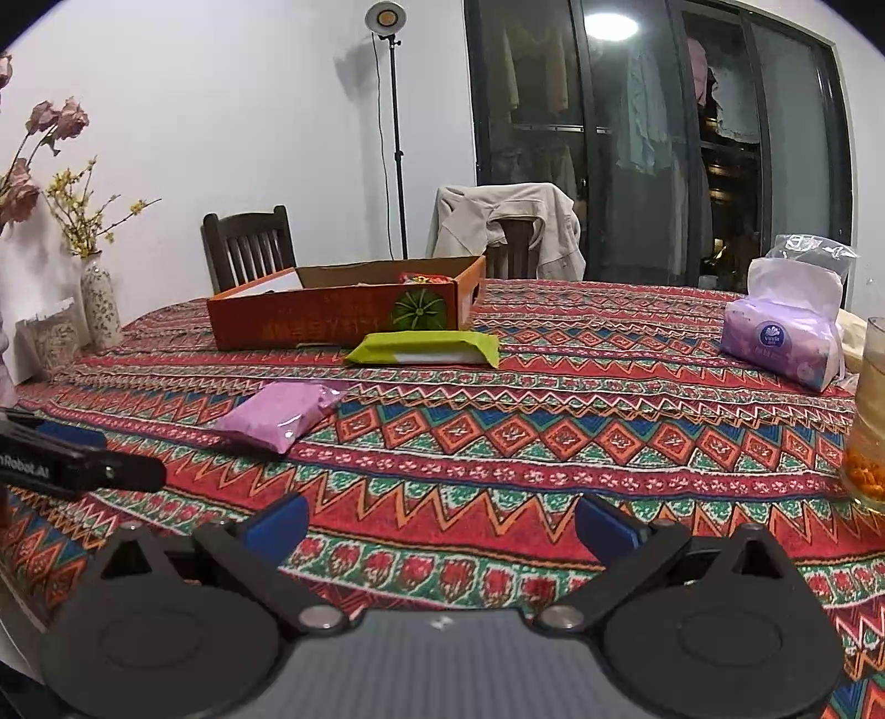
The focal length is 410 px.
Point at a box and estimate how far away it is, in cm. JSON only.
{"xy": [336, 303], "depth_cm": 40.9}
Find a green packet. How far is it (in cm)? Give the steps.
Pixel: (416, 345)
Edges: (358, 346), (498, 349)
Span in the image = √((498 - 358)² + (349 - 346)²) = 140 px
Real span ≈ 13.0 cm
Depth = focal length · real span / span in the image = 410 · 13.0 / 140 = 38.1 cm
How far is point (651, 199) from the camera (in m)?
1.988
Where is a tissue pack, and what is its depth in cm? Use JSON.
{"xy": [788, 340], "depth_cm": 28.9}
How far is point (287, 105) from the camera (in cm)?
117.7
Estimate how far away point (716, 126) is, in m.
1.871
